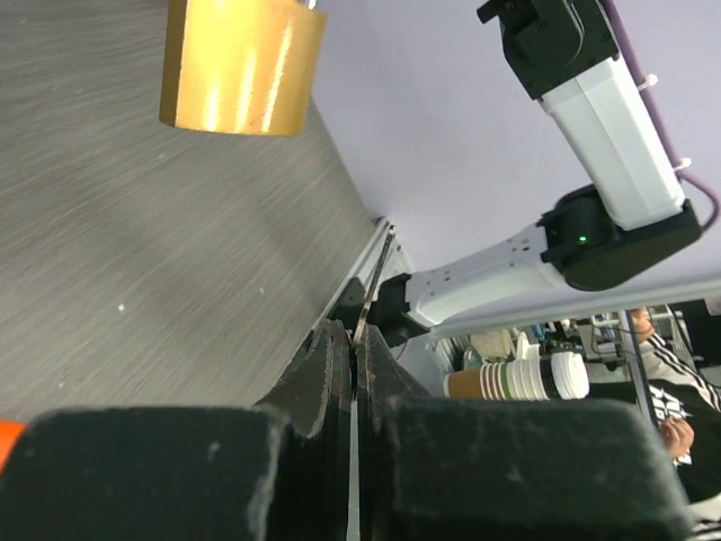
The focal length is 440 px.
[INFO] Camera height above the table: 38.6 centimeters
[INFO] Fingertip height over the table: 30.6 centimeters
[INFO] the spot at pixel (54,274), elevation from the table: 0.0 centimeters
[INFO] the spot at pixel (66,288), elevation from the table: 0.0 centimeters
